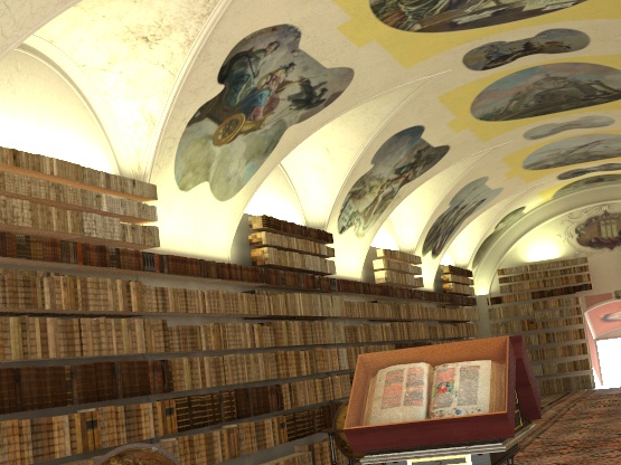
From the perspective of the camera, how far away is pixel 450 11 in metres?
16.3

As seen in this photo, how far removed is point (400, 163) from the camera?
23456 millimetres

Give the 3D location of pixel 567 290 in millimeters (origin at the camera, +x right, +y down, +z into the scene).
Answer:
(9542, 2135, 36462)

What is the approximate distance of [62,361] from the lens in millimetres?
12857

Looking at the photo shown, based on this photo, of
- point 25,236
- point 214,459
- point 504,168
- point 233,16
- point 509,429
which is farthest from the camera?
point 504,168

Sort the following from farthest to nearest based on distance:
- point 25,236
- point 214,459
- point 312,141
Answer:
point 312,141, point 214,459, point 25,236

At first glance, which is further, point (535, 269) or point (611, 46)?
point (535, 269)

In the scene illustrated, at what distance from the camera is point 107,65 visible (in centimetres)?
1393

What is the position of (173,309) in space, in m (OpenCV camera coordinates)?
(-1.97, 1.11, 14.49)

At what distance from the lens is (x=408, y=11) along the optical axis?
1583 cm

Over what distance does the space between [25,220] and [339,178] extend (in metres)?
10.9

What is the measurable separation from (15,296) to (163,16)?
438 centimetres

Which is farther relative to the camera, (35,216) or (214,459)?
(214,459)

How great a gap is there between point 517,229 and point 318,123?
21331 millimetres

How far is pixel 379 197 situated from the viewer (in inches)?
953

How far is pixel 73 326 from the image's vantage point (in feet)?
39.6

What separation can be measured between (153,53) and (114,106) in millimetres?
1165

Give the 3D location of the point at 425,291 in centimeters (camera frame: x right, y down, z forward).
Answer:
(340, 173, 2919)

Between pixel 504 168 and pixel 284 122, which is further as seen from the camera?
pixel 504 168

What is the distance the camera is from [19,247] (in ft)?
37.3

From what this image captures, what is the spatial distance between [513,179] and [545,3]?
15.4m

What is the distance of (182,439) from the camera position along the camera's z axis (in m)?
14.2

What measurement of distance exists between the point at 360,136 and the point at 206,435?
326 inches
